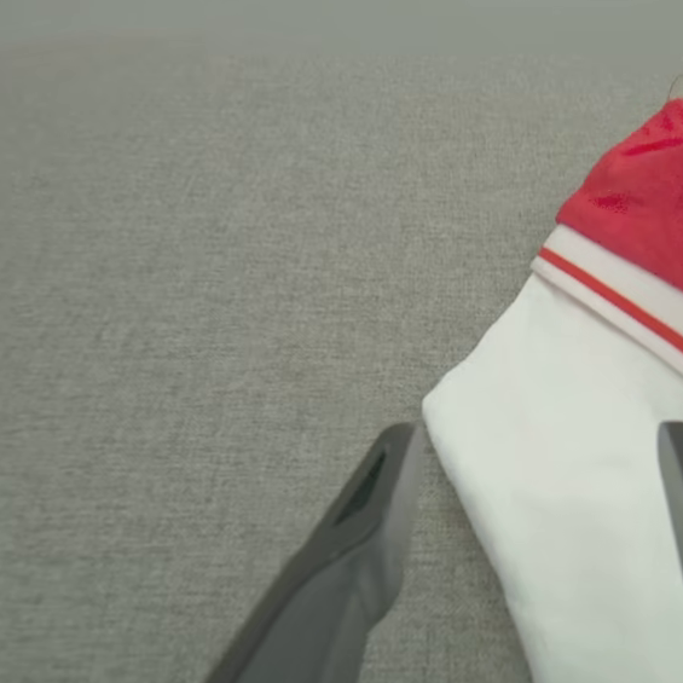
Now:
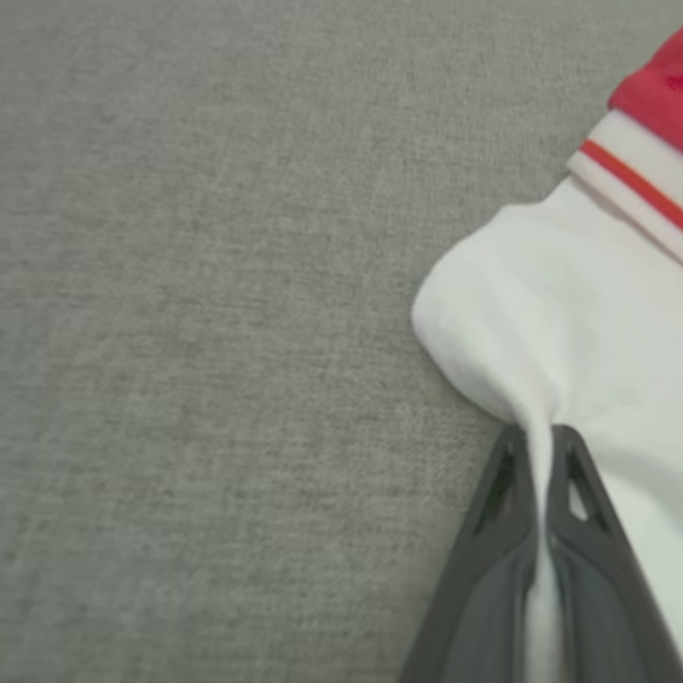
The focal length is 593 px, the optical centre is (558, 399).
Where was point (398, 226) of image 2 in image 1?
[422, 286]
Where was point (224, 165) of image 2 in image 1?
[303, 254]
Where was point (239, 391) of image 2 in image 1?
[331, 400]
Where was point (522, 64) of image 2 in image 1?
[506, 154]
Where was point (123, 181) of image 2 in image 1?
[239, 271]
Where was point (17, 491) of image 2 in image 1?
[206, 466]
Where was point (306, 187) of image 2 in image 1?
[359, 265]
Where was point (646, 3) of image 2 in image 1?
[605, 85]
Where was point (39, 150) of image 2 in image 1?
[181, 254]
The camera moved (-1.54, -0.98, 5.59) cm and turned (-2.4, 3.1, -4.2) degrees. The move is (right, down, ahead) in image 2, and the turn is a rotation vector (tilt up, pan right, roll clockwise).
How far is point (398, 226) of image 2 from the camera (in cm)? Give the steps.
Same point in image 1: (422, 286)
Lens distortion: small
Corrected for the turn = (422, 286) rotated by (2.4, -3.1, 4.2) degrees = (396, 247)
Parallax in y = 247 - 226 = 21 px
Pixels from centre = 247 - 399 = -152 px
Depth = (focal length * move down - pixels from centre * move ahead) / parallax = (593 * (-0.98) - (-152) * 5.59) / 21 = (-581.14 - (-849.68)) / 21 = 268.54 / 21 = 12.8 cm
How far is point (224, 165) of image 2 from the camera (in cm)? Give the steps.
Same point in image 1: (303, 254)
Lens distortion: too large to triangulate
Depth by eye: about 12.8 cm
